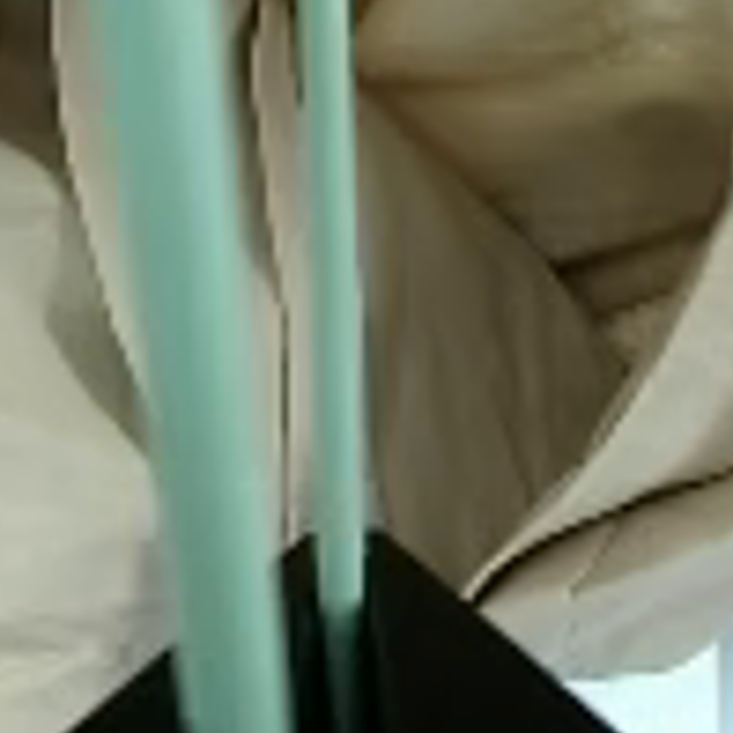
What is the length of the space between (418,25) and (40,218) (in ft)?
0.26

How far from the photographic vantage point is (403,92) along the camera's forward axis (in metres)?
0.33

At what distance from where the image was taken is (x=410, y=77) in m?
0.33

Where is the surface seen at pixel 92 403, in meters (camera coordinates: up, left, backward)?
(-0.006, 0.046, -0.298)

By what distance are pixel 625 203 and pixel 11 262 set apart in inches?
4.53

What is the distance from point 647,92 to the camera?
12.77 inches

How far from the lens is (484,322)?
0.33 m

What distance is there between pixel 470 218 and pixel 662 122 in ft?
0.13

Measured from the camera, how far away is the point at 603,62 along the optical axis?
32.6 cm

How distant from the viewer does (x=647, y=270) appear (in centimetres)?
33.5

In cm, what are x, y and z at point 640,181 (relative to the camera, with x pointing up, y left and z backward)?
(3.4, -5.1, -33.1)

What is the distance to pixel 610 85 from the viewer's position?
0.33 metres

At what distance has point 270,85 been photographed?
0.32m

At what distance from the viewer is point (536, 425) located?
32.4cm

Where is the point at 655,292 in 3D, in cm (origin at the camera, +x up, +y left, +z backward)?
(1.4, -5.4, -33.3)

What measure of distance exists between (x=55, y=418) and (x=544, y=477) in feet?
0.29

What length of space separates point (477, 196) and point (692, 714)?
109 millimetres

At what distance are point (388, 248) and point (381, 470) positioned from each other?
0.04 meters
